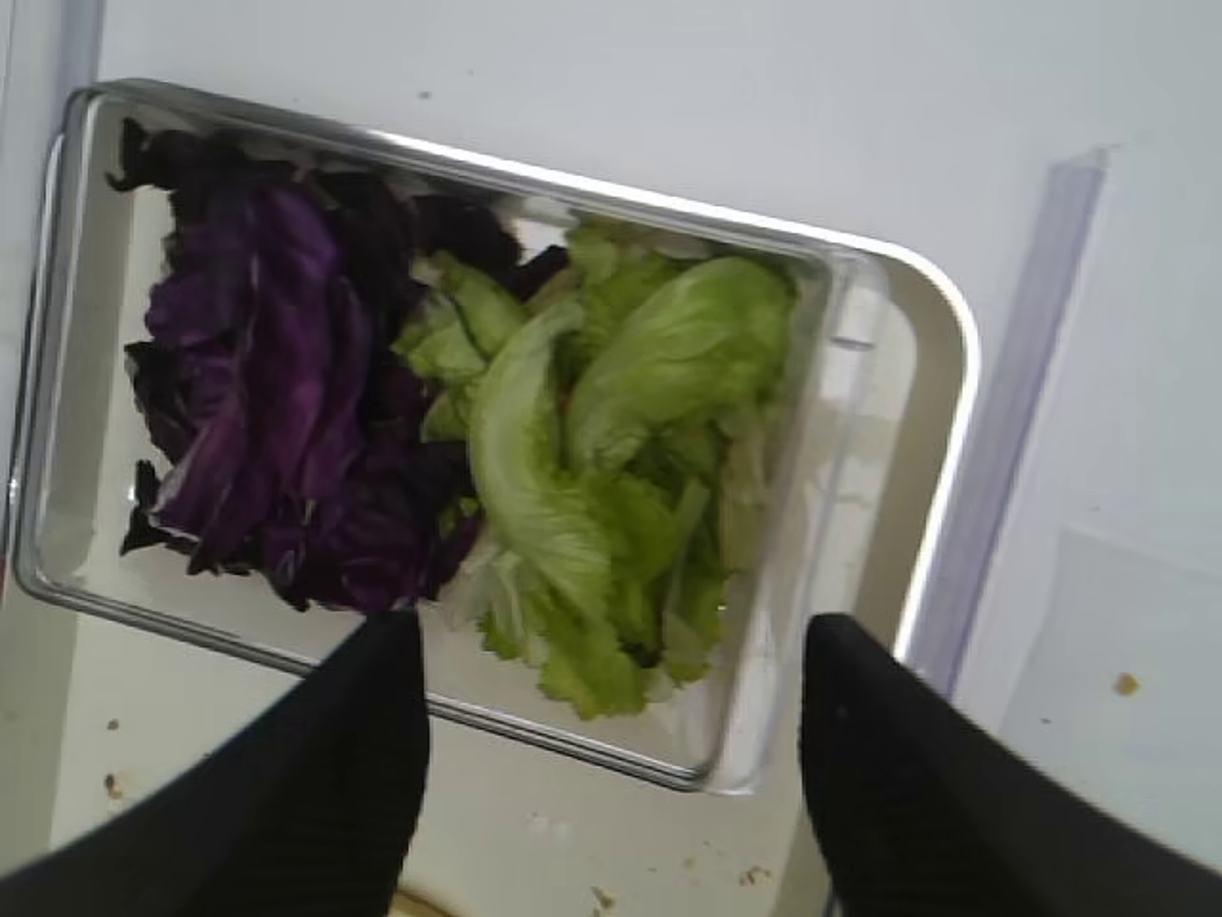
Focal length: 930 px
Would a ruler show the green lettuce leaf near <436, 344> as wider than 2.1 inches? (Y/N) N
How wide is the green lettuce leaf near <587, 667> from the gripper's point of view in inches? Maybe 1.0 inches.
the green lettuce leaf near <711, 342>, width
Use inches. That'd be about 1.3 inches.
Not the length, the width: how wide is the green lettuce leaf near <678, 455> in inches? I'd estimate 0.8 inches.
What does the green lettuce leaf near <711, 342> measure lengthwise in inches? That's around 2.5 inches.
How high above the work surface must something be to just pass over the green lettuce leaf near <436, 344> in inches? It reaches 1.3 inches.
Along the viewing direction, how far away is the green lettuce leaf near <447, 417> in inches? Roughly 10.1 inches.
